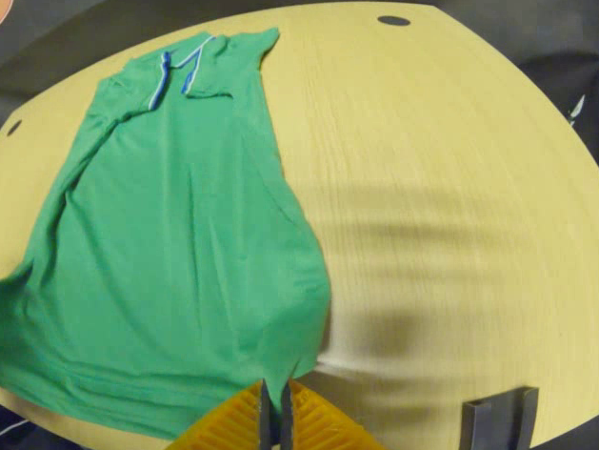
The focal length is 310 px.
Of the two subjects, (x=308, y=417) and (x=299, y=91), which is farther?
(x=299, y=91)

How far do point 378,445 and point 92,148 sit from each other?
1.319ft

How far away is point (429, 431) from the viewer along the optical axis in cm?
14.3

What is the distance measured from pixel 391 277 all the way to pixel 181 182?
19.6cm

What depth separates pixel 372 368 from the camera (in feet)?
0.562

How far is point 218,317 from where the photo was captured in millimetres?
197

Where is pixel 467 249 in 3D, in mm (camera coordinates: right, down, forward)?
(123, 17, 199)

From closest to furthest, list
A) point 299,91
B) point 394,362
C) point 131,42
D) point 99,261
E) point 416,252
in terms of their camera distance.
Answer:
point 394,362
point 416,252
point 99,261
point 299,91
point 131,42

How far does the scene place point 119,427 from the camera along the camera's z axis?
15.7 cm

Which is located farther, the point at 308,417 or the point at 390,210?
the point at 390,210

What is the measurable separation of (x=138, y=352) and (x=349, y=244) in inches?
7.20

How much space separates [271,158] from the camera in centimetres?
25.5

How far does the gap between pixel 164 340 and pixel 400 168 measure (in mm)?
238

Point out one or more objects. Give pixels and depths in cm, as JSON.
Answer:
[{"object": "shirt", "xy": [173, 248], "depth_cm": 22.6}, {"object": "dark bracket", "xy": [492, 434], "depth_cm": 11.9}]

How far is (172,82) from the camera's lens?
355 mm

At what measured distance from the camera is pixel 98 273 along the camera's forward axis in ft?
0.726

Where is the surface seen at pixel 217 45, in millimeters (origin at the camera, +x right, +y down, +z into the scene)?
(-116, -314, 378)

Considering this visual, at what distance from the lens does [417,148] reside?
0.246 meters
